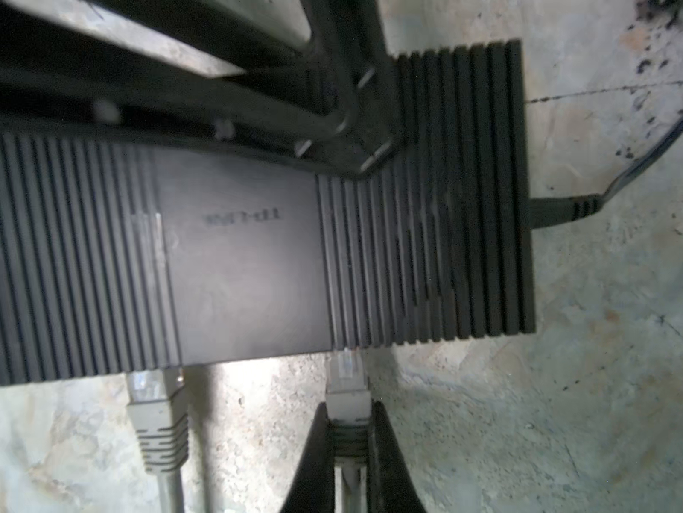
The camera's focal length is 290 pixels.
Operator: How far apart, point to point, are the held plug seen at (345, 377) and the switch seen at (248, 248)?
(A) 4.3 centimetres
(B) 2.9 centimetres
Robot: A
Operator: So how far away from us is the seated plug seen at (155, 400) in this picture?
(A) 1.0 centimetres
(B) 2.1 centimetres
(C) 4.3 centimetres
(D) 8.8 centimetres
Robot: D
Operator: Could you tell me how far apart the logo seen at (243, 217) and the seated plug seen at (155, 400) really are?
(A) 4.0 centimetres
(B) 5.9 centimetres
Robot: B
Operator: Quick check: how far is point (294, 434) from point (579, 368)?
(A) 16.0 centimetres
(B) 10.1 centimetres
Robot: B
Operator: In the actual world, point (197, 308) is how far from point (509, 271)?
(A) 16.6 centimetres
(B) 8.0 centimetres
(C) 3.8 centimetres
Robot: B
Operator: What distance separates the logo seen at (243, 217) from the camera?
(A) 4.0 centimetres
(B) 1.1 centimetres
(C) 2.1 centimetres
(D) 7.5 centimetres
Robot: D
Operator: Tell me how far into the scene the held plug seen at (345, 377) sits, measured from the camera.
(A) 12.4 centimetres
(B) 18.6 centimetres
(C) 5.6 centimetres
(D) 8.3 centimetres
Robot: D
